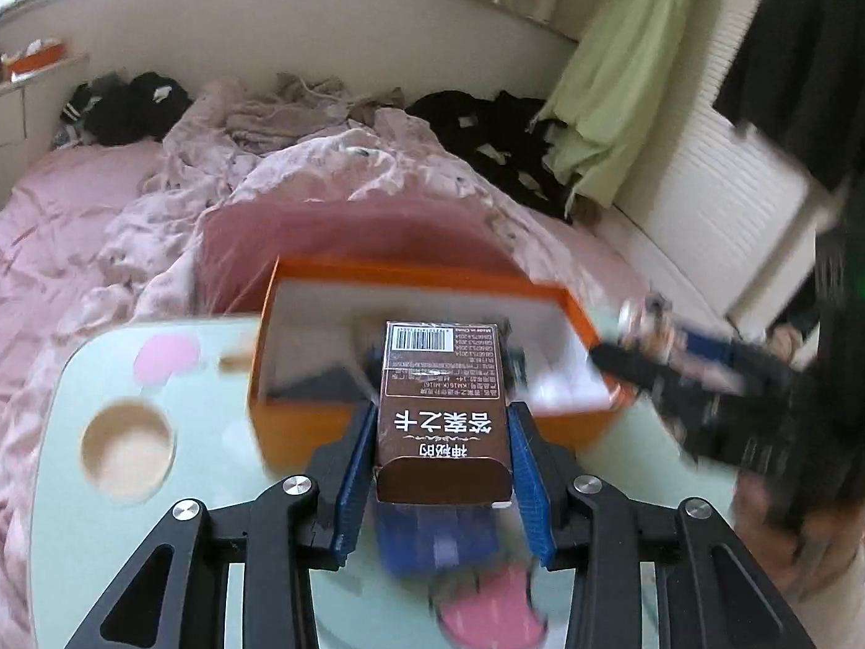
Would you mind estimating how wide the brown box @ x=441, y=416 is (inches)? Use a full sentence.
The real width of the brown box @ x=441, y=416 is roughly 1.5 inches.
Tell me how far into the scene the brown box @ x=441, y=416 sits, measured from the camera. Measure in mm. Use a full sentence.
The brown box @ x=441, y=416 sits 109 millimeters from the camera.
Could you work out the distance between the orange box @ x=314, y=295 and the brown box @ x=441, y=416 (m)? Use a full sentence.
In the real scene, the orange box @ x=314, y=295 and the brown box @ x=441, y=416 are separated by 0.191 meters, point to point.
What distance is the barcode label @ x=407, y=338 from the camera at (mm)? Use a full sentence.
From the lens, the barcode label @ x=407, y=338 is about 129 millimeters away.
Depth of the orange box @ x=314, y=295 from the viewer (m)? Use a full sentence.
The orange box @ x=314, y=295 appears at a camera distance of 0.270 meters.
